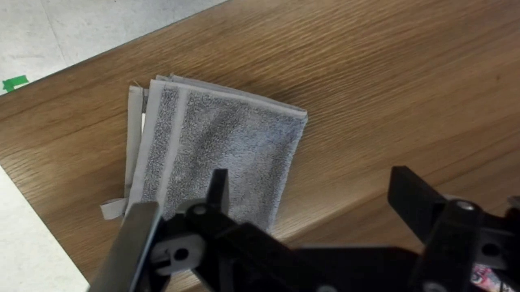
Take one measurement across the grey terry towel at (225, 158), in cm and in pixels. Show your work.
Physical size ~ 15.7 cm
Edge pixels: (141, 140), (287, 173)
Apparent size = sqrt((287 - 141)**2 + (173 - 140)**2) = 150 px
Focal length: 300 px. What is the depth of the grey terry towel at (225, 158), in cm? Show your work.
Depth = focal length * physical size / apparent size = 300 * 15.7 / 150 = 31.4 cm
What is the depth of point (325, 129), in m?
0.35
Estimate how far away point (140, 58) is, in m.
0.30
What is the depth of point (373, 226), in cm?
40.1
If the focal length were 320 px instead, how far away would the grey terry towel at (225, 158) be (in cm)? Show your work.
Depth = focal length * physical size / apparent size = 320 * 15.7 / 150 = 33.5 cm
